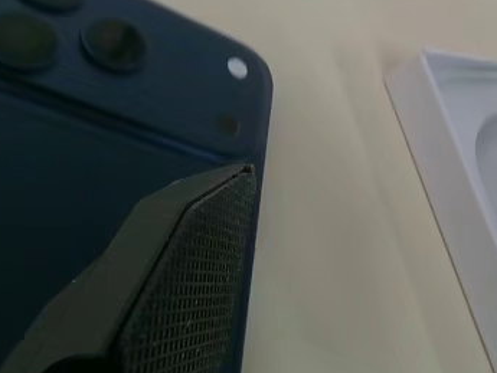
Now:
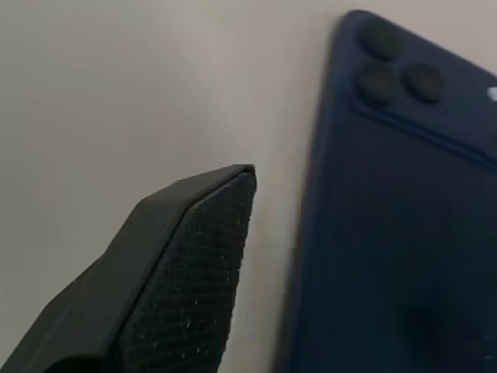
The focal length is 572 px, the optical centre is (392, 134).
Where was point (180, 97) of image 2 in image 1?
out of view
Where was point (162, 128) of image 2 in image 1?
out of view
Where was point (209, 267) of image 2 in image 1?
on the gripper
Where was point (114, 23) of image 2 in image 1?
out of view
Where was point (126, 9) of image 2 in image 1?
out of view
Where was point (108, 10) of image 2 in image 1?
out of view
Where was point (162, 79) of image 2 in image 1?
out of view
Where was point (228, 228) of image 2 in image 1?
on the gripper
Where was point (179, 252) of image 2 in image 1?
on the gripper
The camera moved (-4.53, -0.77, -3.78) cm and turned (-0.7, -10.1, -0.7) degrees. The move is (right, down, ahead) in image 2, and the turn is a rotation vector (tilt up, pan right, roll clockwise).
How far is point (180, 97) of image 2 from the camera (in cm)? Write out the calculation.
In image 1: out of view, so can't triangulate
Depth: about 15.3 cm
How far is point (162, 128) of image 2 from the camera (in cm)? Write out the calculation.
In image 1: out of view, so can't triangulate
Depth: about 14.6 cm
